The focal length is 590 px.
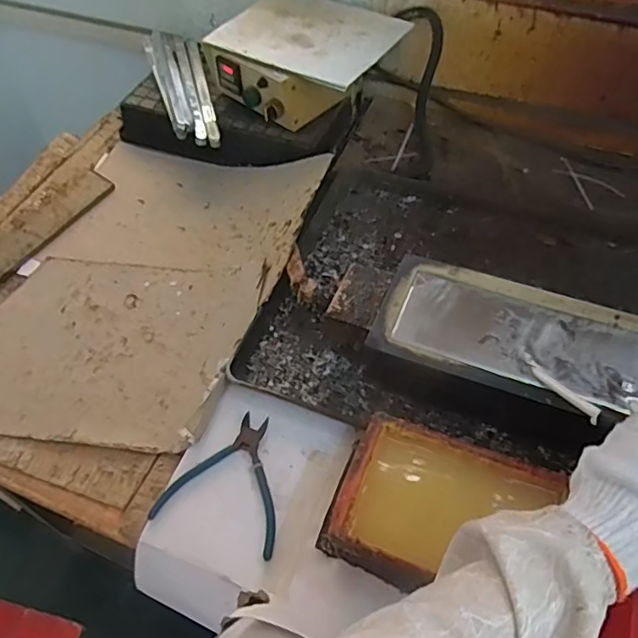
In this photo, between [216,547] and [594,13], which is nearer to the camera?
[216,547]

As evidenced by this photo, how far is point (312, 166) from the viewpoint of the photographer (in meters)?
0.84

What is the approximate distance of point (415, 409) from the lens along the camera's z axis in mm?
642

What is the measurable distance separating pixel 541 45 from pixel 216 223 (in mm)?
561

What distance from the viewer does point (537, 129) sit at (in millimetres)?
952

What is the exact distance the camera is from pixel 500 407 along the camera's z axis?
62.9 cm

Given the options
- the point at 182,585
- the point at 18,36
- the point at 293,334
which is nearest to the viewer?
the point at 182,585

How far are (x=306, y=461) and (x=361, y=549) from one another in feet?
0.44

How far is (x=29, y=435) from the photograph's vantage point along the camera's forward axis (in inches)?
26.38

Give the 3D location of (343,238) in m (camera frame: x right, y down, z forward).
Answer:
(0.033, -0.112, 0.811)

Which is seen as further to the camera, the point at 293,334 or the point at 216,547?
the point at 293,334

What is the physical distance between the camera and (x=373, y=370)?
67.3 cm

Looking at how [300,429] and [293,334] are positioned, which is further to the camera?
[293,334]

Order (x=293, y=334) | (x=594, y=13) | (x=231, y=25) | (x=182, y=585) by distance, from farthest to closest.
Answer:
(x=231, y=25) → (x=594, y=13) → (x=293, y=334) → (x=182, y=585)

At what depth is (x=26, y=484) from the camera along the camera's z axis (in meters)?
0.65

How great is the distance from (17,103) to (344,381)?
3.943 ft

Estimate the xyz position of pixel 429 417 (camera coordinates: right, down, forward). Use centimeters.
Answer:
(12.0, 10.7, 63.4)

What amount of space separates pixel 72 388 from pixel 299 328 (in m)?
0.29

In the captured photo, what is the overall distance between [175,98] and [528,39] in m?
0.55

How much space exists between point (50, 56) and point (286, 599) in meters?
1.38

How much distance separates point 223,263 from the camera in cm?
80.9

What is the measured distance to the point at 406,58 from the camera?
98.4 cm

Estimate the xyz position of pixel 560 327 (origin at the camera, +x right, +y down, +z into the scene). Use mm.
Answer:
(250, 9, 605)
